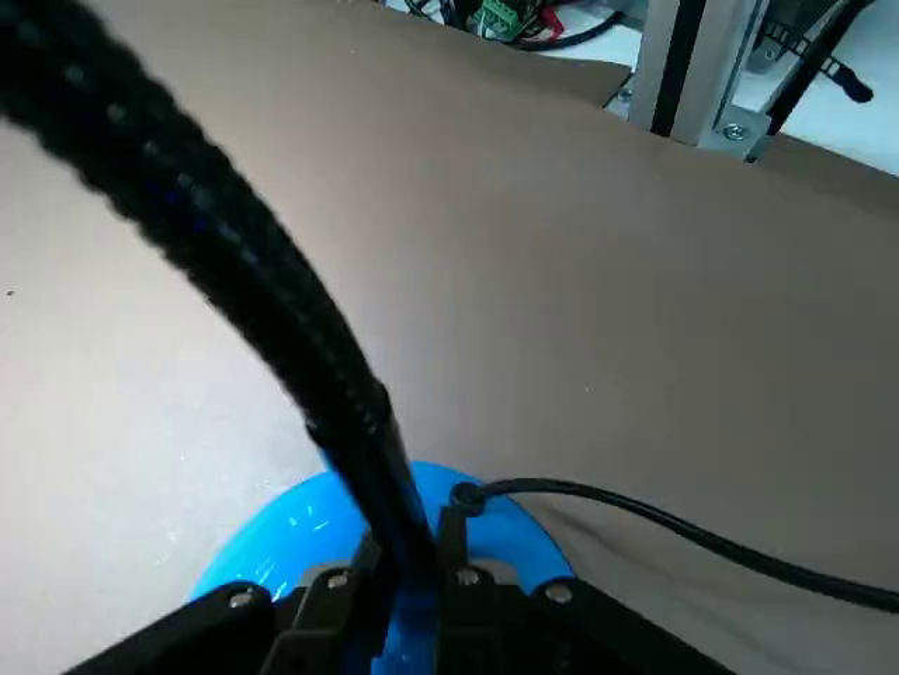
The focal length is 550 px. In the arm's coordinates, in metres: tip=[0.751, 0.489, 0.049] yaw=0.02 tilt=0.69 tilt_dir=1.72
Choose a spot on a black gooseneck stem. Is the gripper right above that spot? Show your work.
Black gooseneck stem: pixel (281, 352)
Spot straight below the gripper: (421, 530)
Error right in the image: about 0.002 m
Error up in the image: about -0.006 m (measured parallel to the ground, though from here the point appears above the landing spot)
Image right, in the arm's axes = (cos(yaw), sin(yaw)) = (cos(0.02), sin(0.02)) = (1.000, 0.020)
Image up, in the arm's axes = (-sin(yaw), cos(yaw)) = (-0.020, 1.000)
Move = error right * image right + error up * image up = 0.002 * (1.000, 0.020) + (-0.006) * (-0.020, 1.000) = (0.002, -0.006) m
Target = tip + move = (0.751, 0.489) + (0.002, -0.006) = (0.753, 0.483) m
Distance to move = sqrt(0.002^2 + (-0.006)^2) = 0.006 m
Lined up (within 0.02 m)? 0.006 < 0.02, so yes
